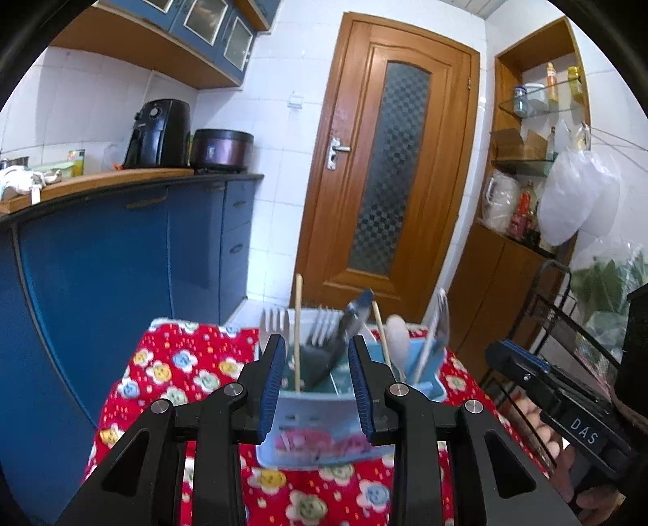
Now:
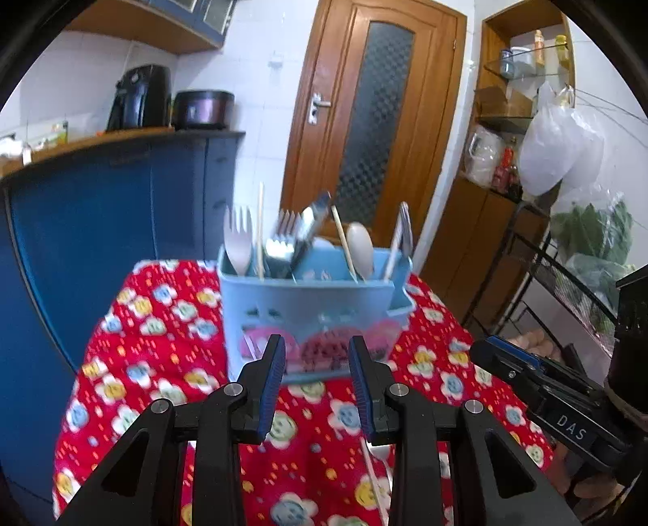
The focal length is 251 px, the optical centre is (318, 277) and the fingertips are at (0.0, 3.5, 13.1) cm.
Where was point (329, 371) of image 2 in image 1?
[358, 455]
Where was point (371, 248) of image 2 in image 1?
[408, 339]
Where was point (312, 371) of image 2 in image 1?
[342, 456]
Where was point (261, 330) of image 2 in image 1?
[298, 431]
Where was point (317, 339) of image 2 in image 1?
[352, 435]
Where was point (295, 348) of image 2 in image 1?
[329, 443]
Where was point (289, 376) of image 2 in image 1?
[320, 460]
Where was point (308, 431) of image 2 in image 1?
[337, 511]
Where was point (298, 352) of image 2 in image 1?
[333, 445]
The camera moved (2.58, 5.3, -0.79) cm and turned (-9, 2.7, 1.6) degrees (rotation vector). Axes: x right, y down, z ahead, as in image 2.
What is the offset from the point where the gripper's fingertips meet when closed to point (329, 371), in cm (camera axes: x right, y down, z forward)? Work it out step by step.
In image 1: (358, 455)
Lens distortion: too large to triangulate
Depth by eye ~ 25.4 cm
Right of the camera ~ 1.1 cm
Down from the camera ~ 10.1 cm
From the fingertips = (right, down, depth) - fingertips = (1.1, 10.1, 25.4) - (0.0, 3.5, 13.1) = (1.1, 6.6, 12.3) cm
Would the fingertips close on that exact spot? no
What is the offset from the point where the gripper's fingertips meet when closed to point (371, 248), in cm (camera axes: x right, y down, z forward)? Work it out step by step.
In image 1: (408, 339)
Lens distortion: too large to triangulate
Depth by eye ~ 25.5 cm
Right of the camera = (x - centre x) * depth / focal length = (371 - 318) * 25.5 / 251 = 5.4 cm
Down from the camera = (y - centre y) * depth / focal length = (248 - 277) * 25.5 / 251 = -2.9 cm
From the fingertips = (right, down, depth) - fingertips = (5.4, -2.9, 25.5) - (0.0, 3.5, 13.1) = (5.4, -6.4, 12.4) cm
Would the fingertips close on that exact spot? no
